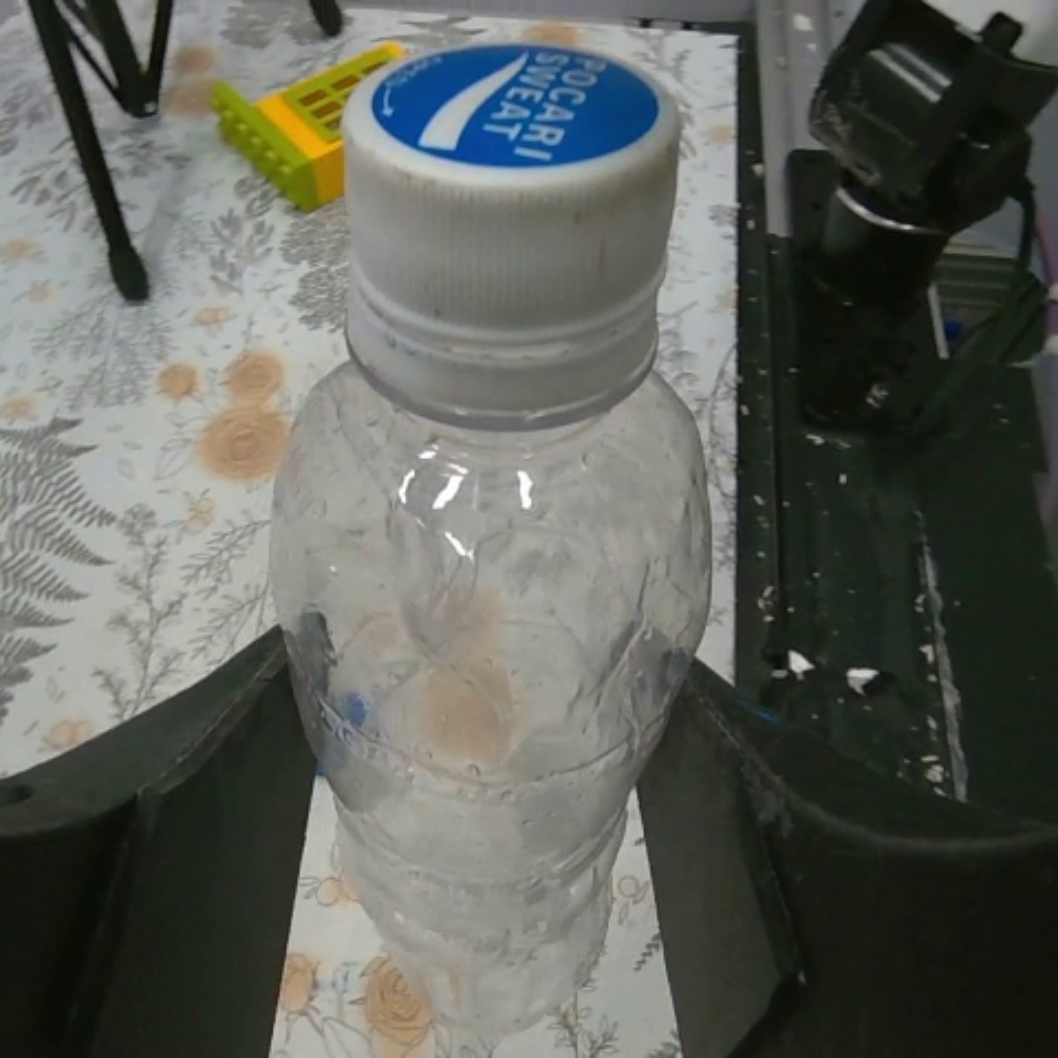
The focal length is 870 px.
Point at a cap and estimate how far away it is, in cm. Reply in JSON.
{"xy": [510, 166], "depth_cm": 6.6}
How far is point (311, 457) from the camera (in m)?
0.098
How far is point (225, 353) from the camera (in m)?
0.446
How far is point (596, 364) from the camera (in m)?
0.080
